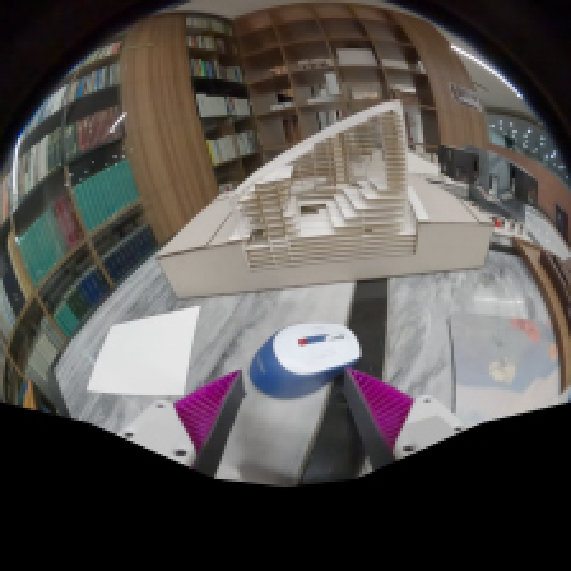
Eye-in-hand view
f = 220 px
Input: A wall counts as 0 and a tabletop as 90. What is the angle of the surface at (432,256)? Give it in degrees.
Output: Around 0°.
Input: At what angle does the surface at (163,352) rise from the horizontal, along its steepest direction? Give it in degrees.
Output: Around 0°.
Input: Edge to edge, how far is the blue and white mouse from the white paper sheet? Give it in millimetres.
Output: Around 86 mm.
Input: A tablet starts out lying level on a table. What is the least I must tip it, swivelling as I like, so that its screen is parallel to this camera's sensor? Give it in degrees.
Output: Around 54°.
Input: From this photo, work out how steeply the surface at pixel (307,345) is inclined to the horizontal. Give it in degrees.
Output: Around 5°.
